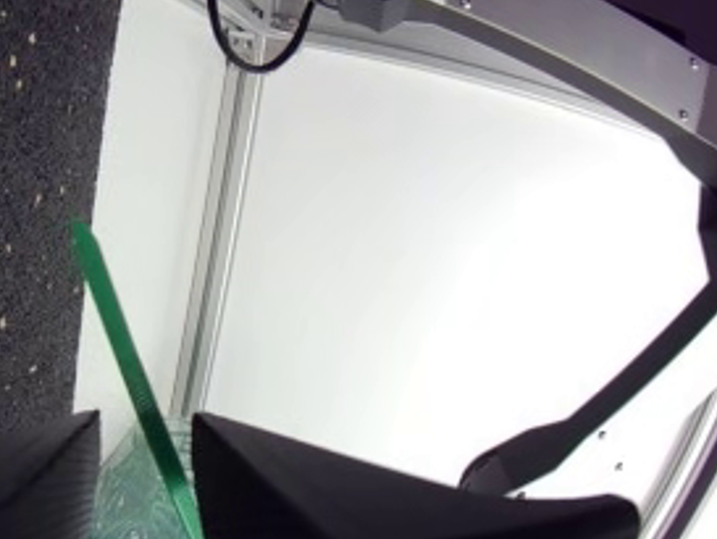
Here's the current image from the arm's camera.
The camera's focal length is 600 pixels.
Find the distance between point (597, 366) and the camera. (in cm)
77.6 centimetres or so.
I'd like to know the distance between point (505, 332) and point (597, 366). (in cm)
Roughly 15.2 centimetres.
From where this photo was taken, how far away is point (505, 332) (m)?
That's 0.765 metres.
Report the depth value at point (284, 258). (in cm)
Looks like 74.2 centimetres.
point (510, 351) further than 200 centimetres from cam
No.
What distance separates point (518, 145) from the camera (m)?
Close to 0.705 metres.
